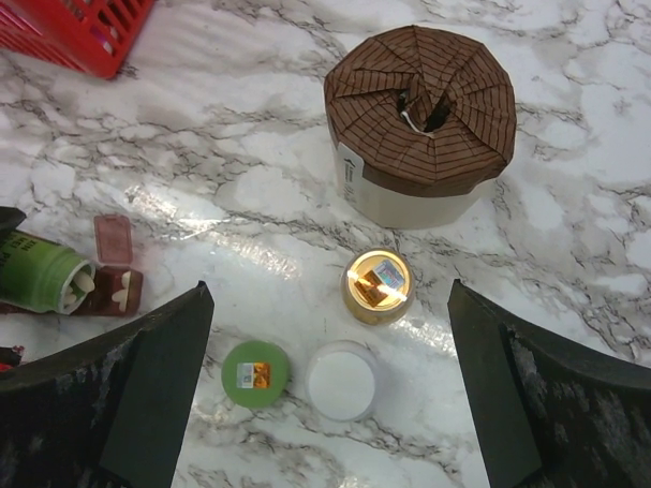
### how far the green cap @ <255, 368> from gripper fingers
Answer in mm. Number only.
190

### Gripper needs to go left or right to reach the green pill bottle @ <44, 275>?
left

### Determine whether the small yellow jar @ <378, 282> is within 40 mm of the end-effector fingertips. Reply YES or NO.
NO

### The brown pleated disc @ <440, 76> within 330 mm of the fingers' ends? Reply YES or NO.
YES

### how far in front of the tool tip is the green pill bottle @ <44, 275>, along the approach
Answer in mm. Number only.
82

